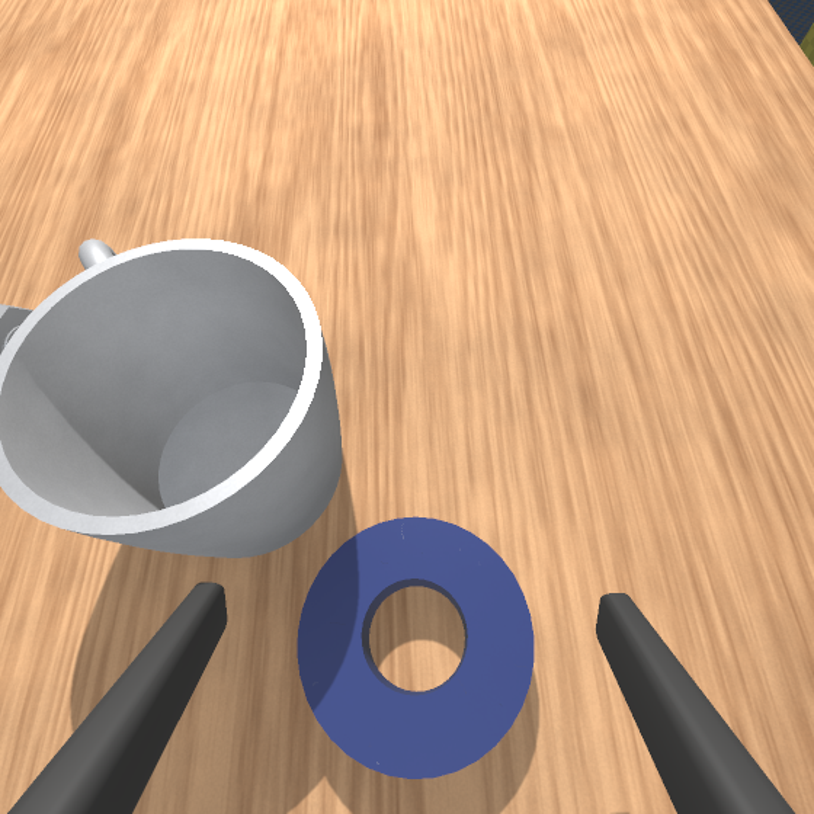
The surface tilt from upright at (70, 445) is 5°.
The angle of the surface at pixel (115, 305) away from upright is 4°.
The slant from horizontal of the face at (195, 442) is 0°.
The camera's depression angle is 63°.
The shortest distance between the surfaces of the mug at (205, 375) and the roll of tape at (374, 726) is 0.015 meters.
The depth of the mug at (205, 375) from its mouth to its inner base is 0.068 meters.
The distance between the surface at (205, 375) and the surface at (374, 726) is 0.136 meters.
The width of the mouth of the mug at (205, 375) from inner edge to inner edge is 0.081 meters.
